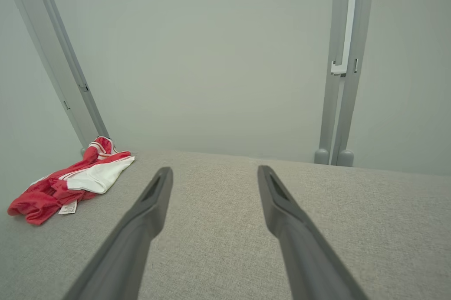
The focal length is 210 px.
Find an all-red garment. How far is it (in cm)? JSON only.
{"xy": [73, 184], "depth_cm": 38.0}
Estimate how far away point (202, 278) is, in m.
0.233
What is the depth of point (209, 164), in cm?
45.6
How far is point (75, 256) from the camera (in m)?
0.289
